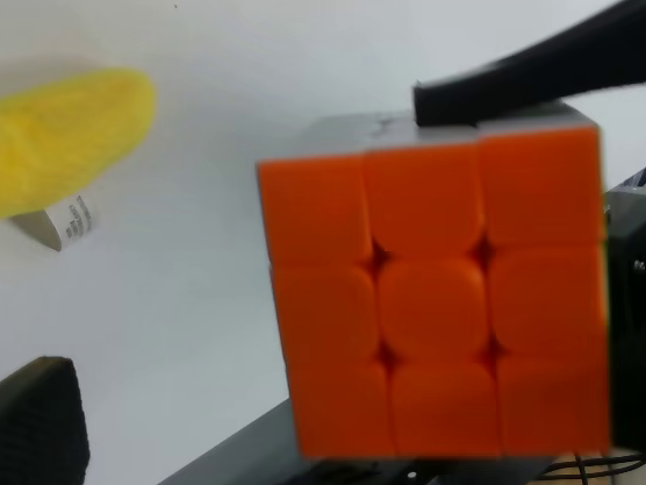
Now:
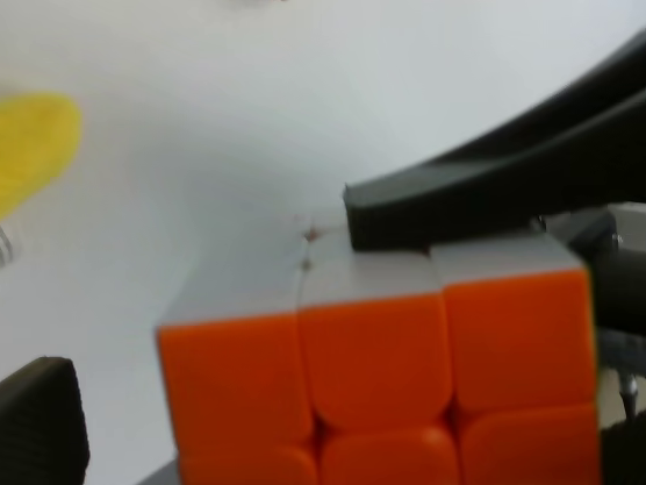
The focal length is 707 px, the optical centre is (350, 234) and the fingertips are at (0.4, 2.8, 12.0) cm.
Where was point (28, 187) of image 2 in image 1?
[106, 158]
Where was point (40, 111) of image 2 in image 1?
[118, 84]
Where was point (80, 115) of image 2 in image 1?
[155, 91]
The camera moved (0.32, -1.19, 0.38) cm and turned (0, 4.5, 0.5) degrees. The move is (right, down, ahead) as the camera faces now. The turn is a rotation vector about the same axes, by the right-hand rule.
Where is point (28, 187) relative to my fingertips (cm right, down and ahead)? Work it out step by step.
Same point in image 1: (106, 158)
Lens distortion: small
Without the rotation = (106, 158) rotated by (0, -4.5, -0.5) degrees = (41, 158)
Disparity in y = 158 - 187 = -29 px
Pixels from centre = 158 - 234 = -76 px
Depth = (focal length × move down - pixels from centre × move ahead) / disparity = (707 × (-1.19) - (-76) × 0.38) / (-29) = (-841.33 - (-28.88)) / (-29) = -812.45 / (-29) = 28.0 cm
Right of the camera ≈ -12.6 cm
Down from the camera ≈ -1.8 cm
From the fingertips = (right, down, depth) - fingertips = (-12.6, -1.8, 28.0) - (0.4, 2.8, 12.0) = (-13.0, -4.6, 16.0) cm
If I closed now, would that point be between the fingertips? no
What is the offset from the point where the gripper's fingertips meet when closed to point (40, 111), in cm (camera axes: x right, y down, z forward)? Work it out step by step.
Same point in image 1: (118, 84)
Lens distortion: small
Without the rotation = (118, 84) rotated by (0, -4.5, -0.5) degrees = (53, 82)
Disparity in y = 82 - 111 = -29 px
Pixels from centre = 82 - 234 = -152 px
Depth = (focal length × move down - pixels from centre × move ahead) / disparity = (707 × (-1.19) - (-152) × 0.38) / (-29) = (-841.33 - (-57.76)) / (-29) = -783.57 / (-29) = 27.0 cm
Right of the camera ≈ -11.7 cm
Down from the camera ≈ -4.6 cm
From the fingertips = (right, down, depth) - fingertips = (-11.7, -4.6, 27.0) - (0.4, 2.8, 12.0) = (-12.1, -7.4, 15.0) cm
If I closed now, would that point be between the fingertips? no
